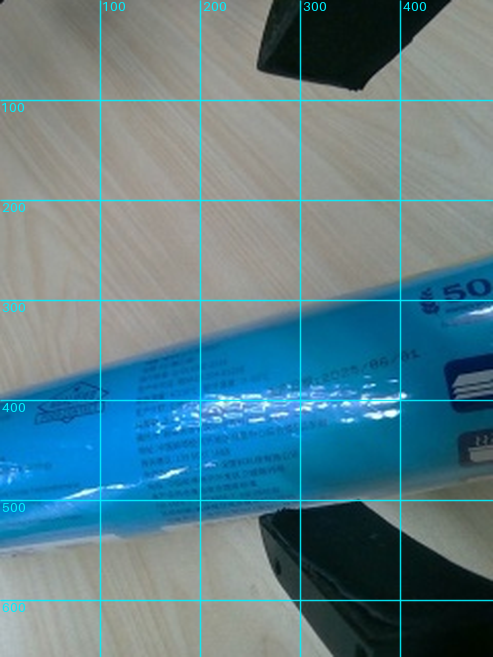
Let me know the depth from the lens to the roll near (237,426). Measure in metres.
0.110
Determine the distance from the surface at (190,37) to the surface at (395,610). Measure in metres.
0.286
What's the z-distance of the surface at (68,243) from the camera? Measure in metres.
0.235
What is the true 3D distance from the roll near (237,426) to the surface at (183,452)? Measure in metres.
0.016
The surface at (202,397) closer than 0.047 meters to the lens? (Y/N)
N
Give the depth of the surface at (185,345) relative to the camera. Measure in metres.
0.130
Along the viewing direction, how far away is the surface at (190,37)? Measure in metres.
0.255
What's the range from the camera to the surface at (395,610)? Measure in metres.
0.060
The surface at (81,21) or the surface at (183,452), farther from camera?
surface at (81,21)
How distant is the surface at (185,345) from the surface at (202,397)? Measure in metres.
0.021
